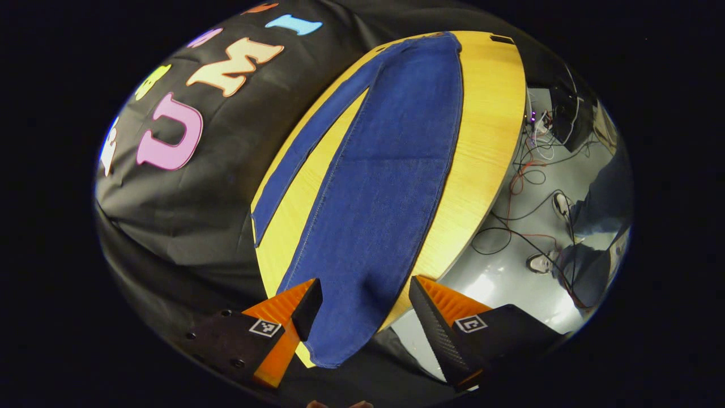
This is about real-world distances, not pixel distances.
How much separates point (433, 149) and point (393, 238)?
111 millimetres

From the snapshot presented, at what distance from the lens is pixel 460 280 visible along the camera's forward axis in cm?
76.1

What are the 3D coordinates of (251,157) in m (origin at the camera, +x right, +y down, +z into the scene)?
(-0.464, -0.236, 0.624)

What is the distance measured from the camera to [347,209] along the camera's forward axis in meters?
0.229

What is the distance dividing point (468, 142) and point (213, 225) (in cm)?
91.8

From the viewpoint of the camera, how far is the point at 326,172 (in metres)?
0.304

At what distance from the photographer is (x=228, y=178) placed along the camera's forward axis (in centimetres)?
59.3

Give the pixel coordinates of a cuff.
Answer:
(340, 351)

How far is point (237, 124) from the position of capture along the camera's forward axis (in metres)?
0.503

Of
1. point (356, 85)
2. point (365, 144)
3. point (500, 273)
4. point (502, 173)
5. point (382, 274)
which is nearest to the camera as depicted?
point (502, 173)

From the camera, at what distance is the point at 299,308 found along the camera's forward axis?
0.090 metres

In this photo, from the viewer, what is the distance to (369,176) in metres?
0.222

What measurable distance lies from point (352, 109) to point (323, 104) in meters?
0.254

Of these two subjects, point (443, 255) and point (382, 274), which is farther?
point (382, 274)

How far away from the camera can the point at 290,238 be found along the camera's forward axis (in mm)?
320

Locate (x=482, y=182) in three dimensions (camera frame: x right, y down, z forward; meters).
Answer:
(0.099, -0.024, 0.126)

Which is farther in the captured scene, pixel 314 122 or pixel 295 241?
pixel 314 122

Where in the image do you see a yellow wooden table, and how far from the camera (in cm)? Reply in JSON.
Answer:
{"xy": [487, 113], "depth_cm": 13.2}

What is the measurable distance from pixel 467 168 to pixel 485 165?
0.060 feet
